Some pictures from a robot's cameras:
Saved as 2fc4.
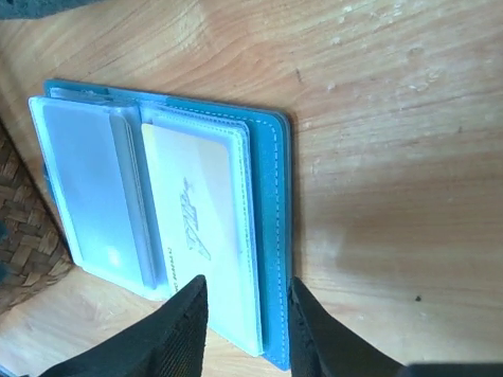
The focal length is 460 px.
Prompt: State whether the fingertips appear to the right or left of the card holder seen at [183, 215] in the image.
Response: right

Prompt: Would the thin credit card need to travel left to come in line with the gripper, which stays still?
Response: no

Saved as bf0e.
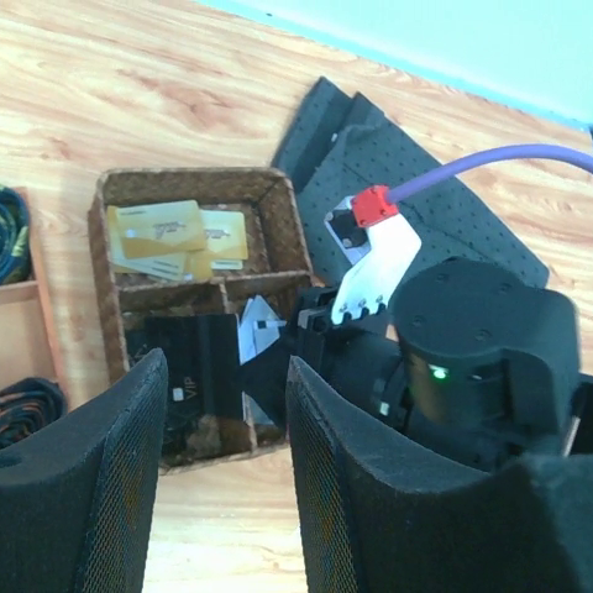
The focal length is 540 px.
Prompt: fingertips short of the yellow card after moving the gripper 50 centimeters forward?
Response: no

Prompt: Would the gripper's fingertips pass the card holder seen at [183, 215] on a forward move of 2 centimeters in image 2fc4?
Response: no

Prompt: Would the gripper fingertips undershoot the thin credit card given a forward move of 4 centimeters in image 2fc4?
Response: no

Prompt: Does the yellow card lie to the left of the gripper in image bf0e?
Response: yes

